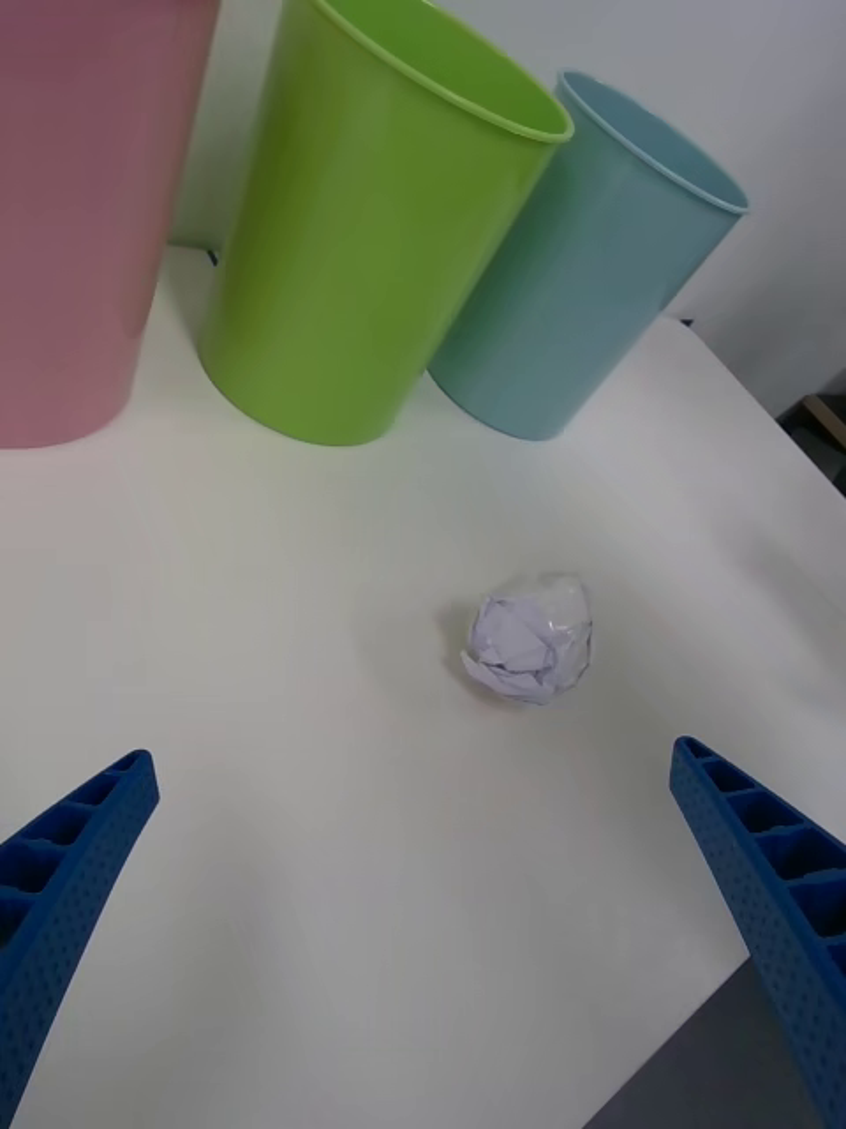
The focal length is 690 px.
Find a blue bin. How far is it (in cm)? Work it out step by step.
Position in the image: (571, 267)
Edges: (506, 435), (664, 120)
Size in the image = √((664 − 506)² + (435 − 120)²) = 352 px
True size ≈ 26.9 cm
Depth = focal length × true size ÷ size in the image = 690 × 26.9 ÷ 352 = 52.7 cm
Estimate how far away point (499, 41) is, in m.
0.545
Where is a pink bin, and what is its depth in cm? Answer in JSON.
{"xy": [80, 214], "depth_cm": 28.5}
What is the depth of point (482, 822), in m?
0.352
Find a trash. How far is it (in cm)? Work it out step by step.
Position in the image: (526, 639)
Edges: (517, 699), (540, 575)
Size in the image = √((540 − 517)² + (699 − 575)²) = 126 px
True size ≈ 6.9 cm
Depth = focal length × true size ÷ size in the image = 690 × 6.9 ÷ 126 = 37.8 cm
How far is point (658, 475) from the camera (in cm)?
66.7
